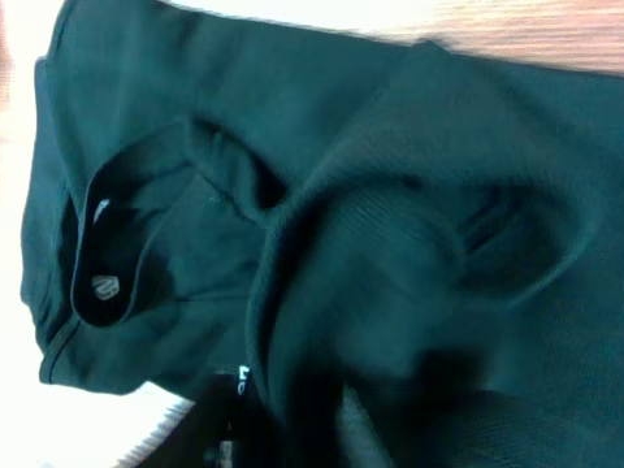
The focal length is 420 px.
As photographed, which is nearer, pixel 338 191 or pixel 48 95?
pixel 338 191

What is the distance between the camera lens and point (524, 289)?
0.511 ft

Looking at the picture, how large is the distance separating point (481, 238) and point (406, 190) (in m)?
0.035

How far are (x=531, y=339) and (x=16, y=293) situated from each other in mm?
345

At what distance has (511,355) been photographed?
0.164 m

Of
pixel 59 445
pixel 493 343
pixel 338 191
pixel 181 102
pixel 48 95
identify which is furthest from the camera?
pixel 59 445

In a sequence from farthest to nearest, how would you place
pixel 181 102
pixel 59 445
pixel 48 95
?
pixel 59 445, pixel 48 95, pixel 181 102

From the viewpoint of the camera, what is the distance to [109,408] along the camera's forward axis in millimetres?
277

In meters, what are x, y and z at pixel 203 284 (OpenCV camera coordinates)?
(-0.055, 0.025, 0.210)

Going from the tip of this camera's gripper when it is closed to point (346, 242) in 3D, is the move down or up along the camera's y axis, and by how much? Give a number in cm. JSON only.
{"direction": "up", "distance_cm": 3.2}

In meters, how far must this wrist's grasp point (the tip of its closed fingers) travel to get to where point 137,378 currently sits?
0.175

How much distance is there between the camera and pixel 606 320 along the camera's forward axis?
0.154 meters

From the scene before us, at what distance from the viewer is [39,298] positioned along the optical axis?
261 millimetres

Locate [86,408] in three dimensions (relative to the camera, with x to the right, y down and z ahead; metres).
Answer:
(-0.160, 0.125, 0.287)

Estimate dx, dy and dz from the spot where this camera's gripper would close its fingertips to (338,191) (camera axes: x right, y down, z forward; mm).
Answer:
(15, -48, 43)

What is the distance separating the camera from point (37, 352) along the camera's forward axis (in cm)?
30.5

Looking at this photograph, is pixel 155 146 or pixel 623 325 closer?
pixel 623 325

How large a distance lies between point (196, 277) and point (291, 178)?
0.073 m

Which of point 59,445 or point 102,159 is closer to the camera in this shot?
point 102,159

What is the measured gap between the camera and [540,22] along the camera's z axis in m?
0.162

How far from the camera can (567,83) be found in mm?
154

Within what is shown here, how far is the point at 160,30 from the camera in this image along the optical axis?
0.638ft

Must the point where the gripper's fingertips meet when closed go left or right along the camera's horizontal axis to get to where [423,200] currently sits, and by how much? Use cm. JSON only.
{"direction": "right", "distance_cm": 4.4}

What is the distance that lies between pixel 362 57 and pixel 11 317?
326 millimetres

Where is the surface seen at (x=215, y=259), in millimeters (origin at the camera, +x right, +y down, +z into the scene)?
(-47, 12, 203)

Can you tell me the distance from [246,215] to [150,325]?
92 millimetres

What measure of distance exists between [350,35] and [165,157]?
10.3 cm
